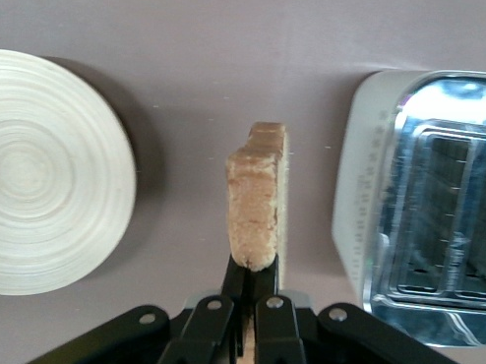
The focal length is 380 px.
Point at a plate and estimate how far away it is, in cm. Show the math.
Position in the image: (50, 176)
Edge pixels: (48, 61), (48, 290)
Apparent size = 290 − 61 = 229 px
Actual size ≈ 28.4 cm
Distance = focal length × actual size / apparent size = 380 × 28.4 / 229 = 47.1 cm
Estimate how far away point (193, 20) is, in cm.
46.5
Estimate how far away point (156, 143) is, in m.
0.488
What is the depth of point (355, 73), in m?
0.480
